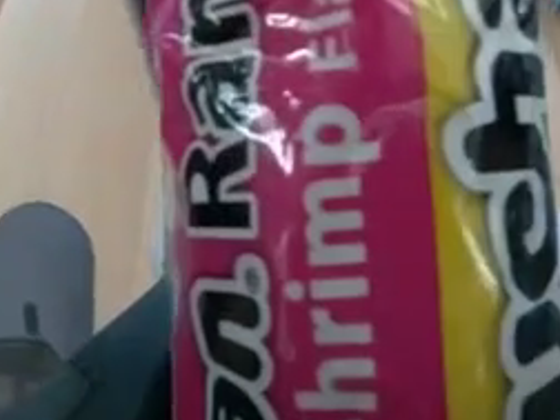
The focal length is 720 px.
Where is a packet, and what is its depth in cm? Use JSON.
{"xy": [374, 418], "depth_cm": 5.7}
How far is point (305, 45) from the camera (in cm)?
6.1
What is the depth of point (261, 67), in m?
0.063
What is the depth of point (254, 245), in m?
0.062
